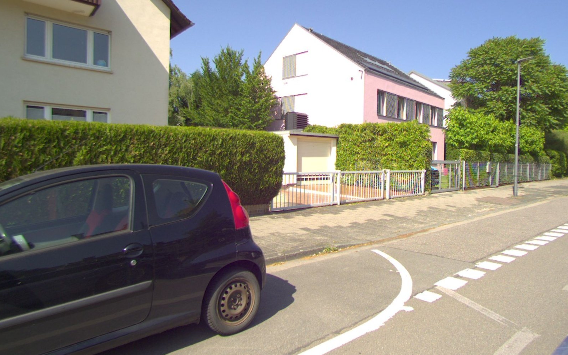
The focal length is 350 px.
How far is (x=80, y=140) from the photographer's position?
6.04 metres

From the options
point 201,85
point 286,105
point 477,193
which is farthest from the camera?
point 286,105

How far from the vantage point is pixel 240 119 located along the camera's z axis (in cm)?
2339

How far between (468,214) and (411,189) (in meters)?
3.41

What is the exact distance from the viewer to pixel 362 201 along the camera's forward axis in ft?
37.8

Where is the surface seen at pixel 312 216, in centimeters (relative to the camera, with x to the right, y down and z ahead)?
(73, 94, 893)

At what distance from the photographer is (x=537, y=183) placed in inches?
855

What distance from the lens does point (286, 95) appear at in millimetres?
25979

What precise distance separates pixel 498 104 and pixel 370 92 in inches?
476

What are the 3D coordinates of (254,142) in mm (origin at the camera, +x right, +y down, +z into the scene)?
(-678, -776, 8198)

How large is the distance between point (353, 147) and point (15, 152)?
1379cm

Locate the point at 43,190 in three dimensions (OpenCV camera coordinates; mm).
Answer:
(-1596, 81, 2407)

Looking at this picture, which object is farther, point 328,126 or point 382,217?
point 328,126

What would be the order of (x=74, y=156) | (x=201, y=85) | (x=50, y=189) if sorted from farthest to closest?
(x=201, y=85)
(x=74, y=156)
(x=50, y=189)

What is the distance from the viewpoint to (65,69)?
1229cm

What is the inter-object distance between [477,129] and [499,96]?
12264 mm

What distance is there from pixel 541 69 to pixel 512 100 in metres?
4.20

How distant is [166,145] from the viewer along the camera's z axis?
6.96 metres

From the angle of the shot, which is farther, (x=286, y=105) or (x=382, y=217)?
(x=286, y=105)

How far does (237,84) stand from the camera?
24.6 m

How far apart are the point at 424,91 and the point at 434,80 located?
8.37m

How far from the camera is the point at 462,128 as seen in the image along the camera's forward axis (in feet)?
56.9

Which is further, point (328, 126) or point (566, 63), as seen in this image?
point (566, 63)
